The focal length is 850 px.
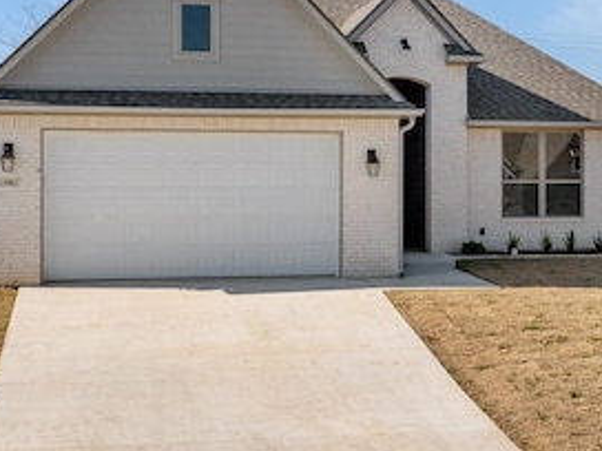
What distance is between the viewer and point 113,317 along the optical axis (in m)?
12.7

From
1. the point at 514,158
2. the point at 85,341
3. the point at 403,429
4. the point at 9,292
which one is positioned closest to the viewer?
the point at 403,429

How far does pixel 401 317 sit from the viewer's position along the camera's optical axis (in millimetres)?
12615

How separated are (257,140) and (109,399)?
6797 mm

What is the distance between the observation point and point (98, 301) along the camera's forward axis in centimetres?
1355

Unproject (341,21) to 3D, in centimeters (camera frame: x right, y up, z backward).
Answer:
(98, 489, -1982)

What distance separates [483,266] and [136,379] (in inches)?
361

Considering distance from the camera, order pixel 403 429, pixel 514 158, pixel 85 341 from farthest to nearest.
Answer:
pixel 514 158 > pixel 85 341 > pixel 403 429

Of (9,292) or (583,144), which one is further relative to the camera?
(583,144)

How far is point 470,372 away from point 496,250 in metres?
9.44

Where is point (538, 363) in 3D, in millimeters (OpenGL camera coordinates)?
(2934, -1685, -10460)

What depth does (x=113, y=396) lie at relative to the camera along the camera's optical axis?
31.8ft

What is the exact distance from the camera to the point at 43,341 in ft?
37.9

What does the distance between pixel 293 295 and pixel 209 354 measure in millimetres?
3090

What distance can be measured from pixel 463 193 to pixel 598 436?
36.7 ft

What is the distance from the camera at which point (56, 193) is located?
48.8ft

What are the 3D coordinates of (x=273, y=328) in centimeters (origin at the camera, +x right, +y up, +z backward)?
(-38, -143, -1213)

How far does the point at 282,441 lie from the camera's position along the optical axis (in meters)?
8.46

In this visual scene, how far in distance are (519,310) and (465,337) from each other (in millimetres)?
1593

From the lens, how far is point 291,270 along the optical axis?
1549cm

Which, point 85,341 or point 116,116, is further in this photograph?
point 116,116

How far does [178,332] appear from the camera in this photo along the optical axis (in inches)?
471

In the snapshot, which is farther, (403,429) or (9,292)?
(9,292)
